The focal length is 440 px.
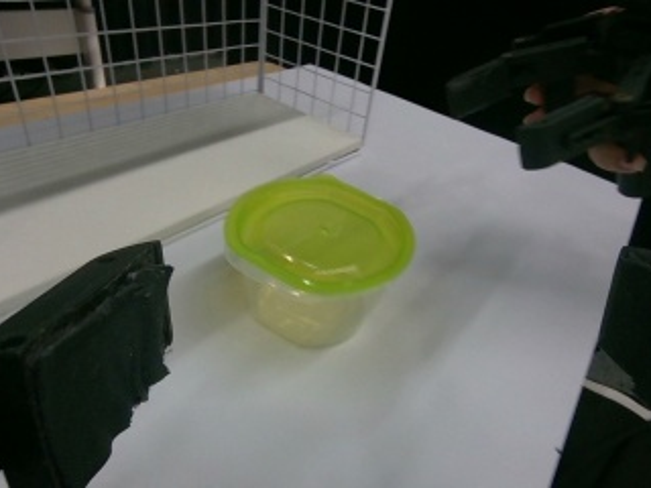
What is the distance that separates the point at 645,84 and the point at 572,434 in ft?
0.63

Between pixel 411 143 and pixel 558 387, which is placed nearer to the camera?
pixel 558 387

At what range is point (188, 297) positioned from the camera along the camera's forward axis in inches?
10.78

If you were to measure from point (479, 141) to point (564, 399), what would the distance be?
1.205ft

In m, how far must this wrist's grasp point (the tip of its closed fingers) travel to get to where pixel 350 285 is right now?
0.10

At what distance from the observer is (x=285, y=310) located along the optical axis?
24.3cm

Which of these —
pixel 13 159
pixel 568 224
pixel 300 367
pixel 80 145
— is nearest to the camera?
pixel 300 367

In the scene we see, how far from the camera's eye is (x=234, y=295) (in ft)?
0.92

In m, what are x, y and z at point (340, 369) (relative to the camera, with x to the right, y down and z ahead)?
(0.009, 0.070, 0.246)

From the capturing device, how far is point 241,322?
265 millimetres

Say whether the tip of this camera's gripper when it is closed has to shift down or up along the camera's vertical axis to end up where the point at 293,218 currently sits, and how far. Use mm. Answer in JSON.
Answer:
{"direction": "up", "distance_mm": 21}

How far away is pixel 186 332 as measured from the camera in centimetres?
25.3

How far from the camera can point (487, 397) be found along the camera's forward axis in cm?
24.4

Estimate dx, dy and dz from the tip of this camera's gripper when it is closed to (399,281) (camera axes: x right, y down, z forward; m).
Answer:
(0.038, 0.021, 0.202)

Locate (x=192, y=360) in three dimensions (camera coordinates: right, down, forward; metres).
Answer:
(-0.071, 0.063, 0.238)

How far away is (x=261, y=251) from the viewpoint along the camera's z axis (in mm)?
227

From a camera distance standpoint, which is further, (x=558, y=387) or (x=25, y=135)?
(x=25, y=135)

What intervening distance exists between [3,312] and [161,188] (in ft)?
0.45

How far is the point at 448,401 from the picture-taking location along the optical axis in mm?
238

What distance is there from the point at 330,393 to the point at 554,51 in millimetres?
231

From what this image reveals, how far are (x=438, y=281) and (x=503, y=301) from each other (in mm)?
48

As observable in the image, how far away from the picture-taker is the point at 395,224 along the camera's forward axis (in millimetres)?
259

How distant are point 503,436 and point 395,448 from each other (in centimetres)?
6.0

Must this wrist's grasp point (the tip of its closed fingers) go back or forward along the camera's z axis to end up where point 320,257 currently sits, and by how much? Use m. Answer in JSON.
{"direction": "forward", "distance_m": 0.123}

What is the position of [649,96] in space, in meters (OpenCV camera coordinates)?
(0.161, -0.073, 0.211)

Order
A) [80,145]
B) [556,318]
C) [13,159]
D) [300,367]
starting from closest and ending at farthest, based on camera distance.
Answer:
[300,367] < [556,318] < [13,159] < [80,145]

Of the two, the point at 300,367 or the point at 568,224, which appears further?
the point at 568,224
